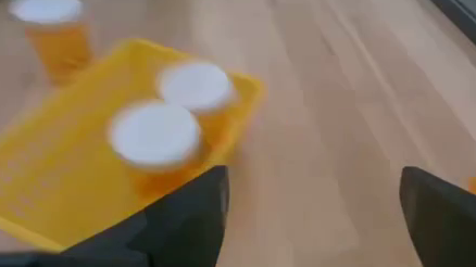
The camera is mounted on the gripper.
Where along the depth axis is the white cap located at (153,130), counting from the camera?

roughly 0.191 m

How wide should I open the fingers to get around the white cap located at (153,130)?

roughly 0.046 m

